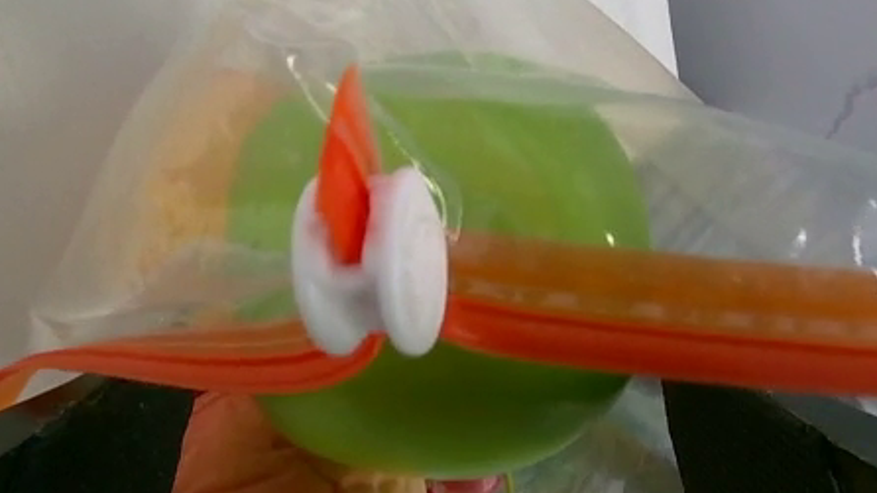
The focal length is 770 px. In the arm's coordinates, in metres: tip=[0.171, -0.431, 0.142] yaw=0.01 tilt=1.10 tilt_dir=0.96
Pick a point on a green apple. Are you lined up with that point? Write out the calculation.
Green apple: at (470, 415)
Where the gripper would land if lowered vertically: (108, 278)
Gap right in the picture ≈ -0.018 m (measured parallel to the ground, though from here the point appears right of the landing spot)
Gap up in the picture ≈ -0.008 m
Picture right, in the arm's axes = (cos(yaw), sin(yaw)) = (cos(0.01), sin(0.01)) = (1.000, 0.010)
Picture up, in the arm's axes = (-sin(yaw), cos(yaw)) = (-0.010, 1.000)
Move = gap right × picture right + gap up × picture up = -0.018 × (1.000, 0.010) + (-0.008) × (-0.010, 1.000) = (-0.018, -0.008) m
New position = tip + move = (0.171, -0.431) + (-0.018, -0.008) = (0.153, -0.439) m
Length of the move = √((-0.018)² + (-0.008)²) = 0.01970 m
Lined up (within 0.02 m)? 0.01970 < 0.02, so yes
